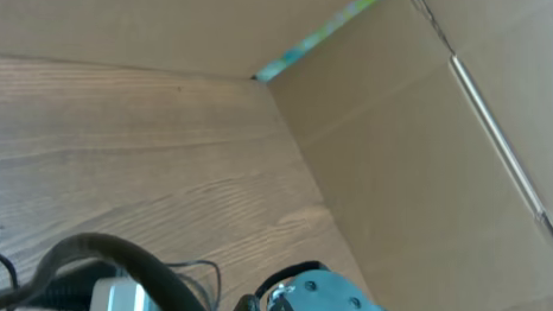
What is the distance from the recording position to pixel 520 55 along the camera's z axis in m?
0.802

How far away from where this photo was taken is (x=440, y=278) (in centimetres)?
92.6

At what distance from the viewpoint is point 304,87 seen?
3.473 ft

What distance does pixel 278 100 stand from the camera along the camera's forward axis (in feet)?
3.621

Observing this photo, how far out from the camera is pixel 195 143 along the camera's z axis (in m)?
0.765

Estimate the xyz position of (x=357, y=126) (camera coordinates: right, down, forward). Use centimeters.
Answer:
(20.6, -7.3, 99.4)

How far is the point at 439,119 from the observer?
894mm

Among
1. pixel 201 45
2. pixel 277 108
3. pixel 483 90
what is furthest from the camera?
pixel 277 108

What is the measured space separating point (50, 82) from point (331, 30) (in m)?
0.669

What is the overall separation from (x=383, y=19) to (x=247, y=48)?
13.12 inches

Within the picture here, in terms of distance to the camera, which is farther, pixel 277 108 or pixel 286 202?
pixel 277 108

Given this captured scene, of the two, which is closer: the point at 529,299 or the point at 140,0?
the point at 140,0

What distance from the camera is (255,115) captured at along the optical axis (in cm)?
98.8

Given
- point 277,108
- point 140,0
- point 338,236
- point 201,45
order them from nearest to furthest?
1. point 140,0
2. point 201,45
3. point 338,236
4. point 277,108

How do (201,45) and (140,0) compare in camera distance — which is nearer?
(140,0)

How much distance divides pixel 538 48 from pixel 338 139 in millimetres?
463

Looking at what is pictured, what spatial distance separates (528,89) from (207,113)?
0.668 metres

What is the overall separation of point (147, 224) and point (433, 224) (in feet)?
2.194

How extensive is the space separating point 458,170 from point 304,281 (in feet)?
2.561

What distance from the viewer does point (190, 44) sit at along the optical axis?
76.0 centimetres

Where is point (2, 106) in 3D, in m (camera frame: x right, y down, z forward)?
(-0.365, -0.066, 0.506)

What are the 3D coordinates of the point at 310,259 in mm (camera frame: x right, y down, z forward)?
(77, 238, 874)

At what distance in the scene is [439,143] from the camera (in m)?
0.898
